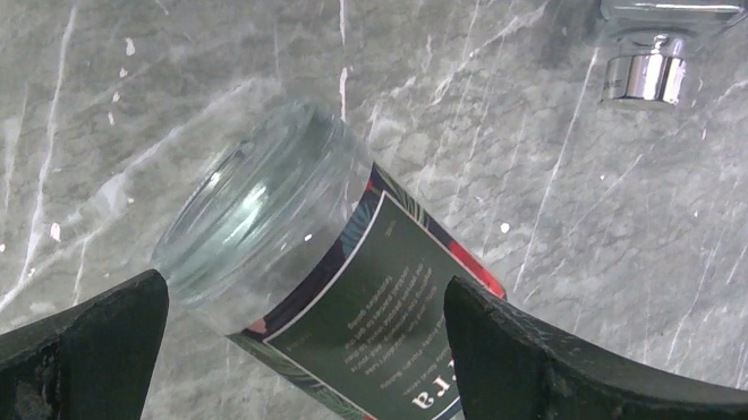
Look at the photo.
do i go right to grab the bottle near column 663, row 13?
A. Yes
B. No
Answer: A
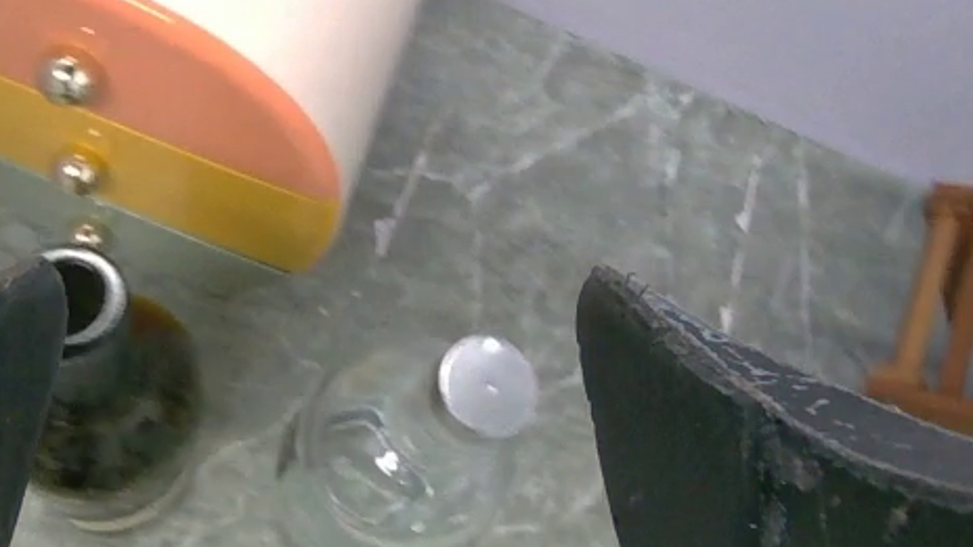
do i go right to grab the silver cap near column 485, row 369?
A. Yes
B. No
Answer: A
